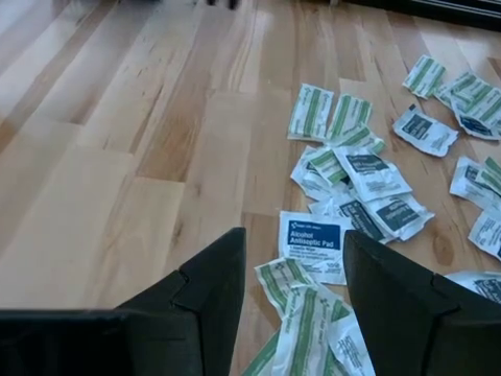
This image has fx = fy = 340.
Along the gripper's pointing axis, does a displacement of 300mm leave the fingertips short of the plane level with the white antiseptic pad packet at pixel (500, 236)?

no

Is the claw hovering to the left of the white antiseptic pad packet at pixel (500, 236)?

yes

